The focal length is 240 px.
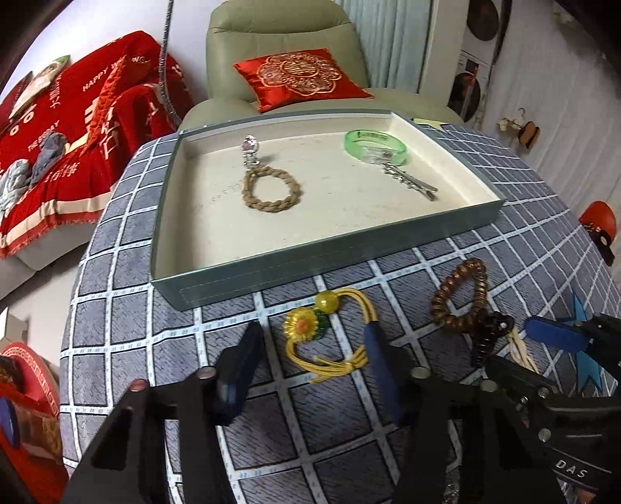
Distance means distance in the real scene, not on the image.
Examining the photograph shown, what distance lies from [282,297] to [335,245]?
0.144 feet

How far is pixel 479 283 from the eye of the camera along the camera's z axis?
0.142 meters

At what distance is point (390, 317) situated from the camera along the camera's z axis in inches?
5.38

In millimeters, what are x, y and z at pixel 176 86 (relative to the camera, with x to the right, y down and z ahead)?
(-673, -877, 782)

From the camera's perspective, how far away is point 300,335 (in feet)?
0.389

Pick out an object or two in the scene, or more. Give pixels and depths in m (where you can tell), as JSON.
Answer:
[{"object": "tray", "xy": [361, 256], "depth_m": 0.152}, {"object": "table", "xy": [128, 248], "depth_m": 0.156}, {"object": "yellow flower cord", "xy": [326, 337]}]

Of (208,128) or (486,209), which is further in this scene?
(208,128)

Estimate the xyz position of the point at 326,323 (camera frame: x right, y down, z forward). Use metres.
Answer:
(0.008, 0.033, 0.132)

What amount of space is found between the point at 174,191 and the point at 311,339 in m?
0.164

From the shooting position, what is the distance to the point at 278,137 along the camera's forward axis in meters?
0.265

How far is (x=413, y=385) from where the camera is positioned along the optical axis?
0.228 ft

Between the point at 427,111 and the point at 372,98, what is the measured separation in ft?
0.691

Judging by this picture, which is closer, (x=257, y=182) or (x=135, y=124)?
(x=257, y=182)

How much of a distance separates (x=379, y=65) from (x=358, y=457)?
4.710 feet

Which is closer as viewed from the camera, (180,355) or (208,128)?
(180,355)

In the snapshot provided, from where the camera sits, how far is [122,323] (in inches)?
4.82

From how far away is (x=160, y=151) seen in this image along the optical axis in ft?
0.845

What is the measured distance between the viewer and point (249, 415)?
0.331ft
